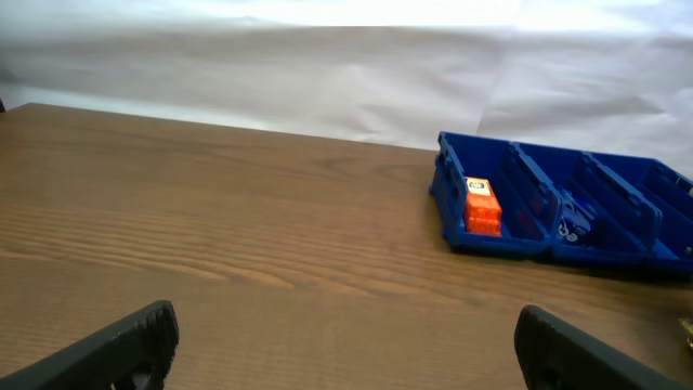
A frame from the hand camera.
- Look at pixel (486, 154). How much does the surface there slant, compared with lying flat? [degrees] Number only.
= 88
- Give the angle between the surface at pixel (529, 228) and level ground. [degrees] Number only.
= 85
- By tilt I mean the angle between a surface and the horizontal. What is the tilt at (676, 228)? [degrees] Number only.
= 88
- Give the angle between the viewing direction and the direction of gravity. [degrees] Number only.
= 58
